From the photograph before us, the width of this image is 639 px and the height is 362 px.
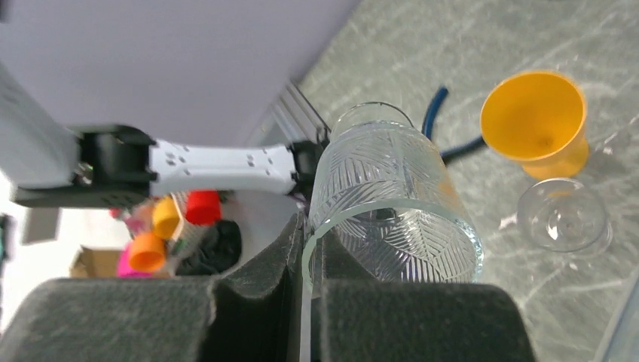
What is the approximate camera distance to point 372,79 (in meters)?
0.624

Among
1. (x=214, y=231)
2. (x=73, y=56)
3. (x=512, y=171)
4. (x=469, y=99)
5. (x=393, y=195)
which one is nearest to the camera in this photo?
(x=393, y=195)

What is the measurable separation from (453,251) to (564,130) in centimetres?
29.0

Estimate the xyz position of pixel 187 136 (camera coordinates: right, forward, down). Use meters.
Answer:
(-0.315, 0.743, -0.097)

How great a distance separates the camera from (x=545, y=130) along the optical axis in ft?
1.202

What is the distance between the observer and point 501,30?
48.4cm

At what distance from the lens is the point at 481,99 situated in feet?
1.595

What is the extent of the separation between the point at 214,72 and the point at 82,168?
36.8 cm

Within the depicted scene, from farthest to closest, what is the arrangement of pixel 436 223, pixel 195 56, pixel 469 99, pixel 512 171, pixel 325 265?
pixel 195 56
pixel 469 99
pixel 512 171
pixel 436 223
pixel 325 265

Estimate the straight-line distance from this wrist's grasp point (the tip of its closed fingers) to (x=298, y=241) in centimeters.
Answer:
4.3

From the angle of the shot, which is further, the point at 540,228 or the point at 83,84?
the point at 83,84

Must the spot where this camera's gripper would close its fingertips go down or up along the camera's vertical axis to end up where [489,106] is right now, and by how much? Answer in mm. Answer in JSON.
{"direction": "up", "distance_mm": 91}

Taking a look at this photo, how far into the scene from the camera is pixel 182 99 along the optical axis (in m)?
0.675

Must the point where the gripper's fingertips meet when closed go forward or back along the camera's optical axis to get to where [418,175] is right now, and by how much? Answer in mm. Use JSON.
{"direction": "back", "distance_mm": 23}

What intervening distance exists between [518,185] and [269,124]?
1.827 ft

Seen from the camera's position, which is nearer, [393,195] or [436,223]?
[393,195]

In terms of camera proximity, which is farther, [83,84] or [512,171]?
[83,84]

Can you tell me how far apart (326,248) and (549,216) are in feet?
1.360

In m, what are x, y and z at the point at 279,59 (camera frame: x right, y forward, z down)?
(-0.100, 0.718, -0.264)

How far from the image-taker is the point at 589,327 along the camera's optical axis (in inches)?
14.51

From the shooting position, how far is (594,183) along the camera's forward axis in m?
0.386

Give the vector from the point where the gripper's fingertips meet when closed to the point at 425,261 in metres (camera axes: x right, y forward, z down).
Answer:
(0.050, -0.003, 0.018)

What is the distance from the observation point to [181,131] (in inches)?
28.72

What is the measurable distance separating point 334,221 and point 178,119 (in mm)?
685

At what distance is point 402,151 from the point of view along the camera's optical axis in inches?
5.52

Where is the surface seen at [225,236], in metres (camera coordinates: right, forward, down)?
(-0.241, 0.791, 0.138)

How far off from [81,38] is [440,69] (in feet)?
1.928
